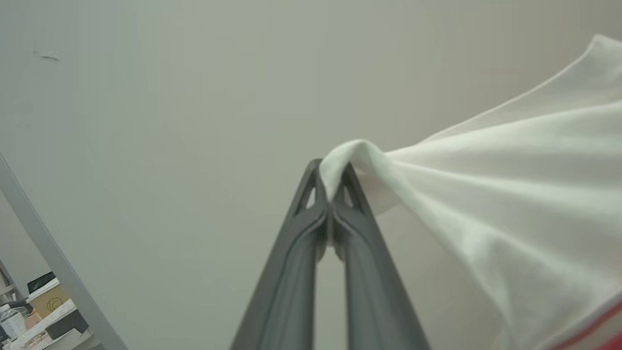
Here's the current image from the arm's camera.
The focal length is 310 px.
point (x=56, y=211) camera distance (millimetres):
293
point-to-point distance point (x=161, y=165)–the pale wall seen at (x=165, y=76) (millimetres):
91
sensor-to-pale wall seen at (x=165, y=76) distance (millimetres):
305
